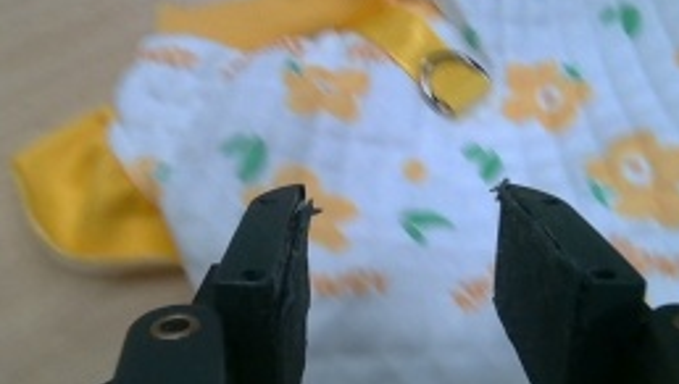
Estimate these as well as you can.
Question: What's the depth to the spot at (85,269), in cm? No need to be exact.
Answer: 16 centimeters.

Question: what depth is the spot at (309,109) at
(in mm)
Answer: 169 millimeters.

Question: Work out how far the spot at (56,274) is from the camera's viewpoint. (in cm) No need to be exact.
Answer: 16 centimeters.

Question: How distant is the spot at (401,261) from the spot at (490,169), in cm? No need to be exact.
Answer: 5 centimeters.

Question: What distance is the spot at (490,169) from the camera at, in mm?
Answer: 165 millimeters.

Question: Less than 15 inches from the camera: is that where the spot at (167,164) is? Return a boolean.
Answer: True

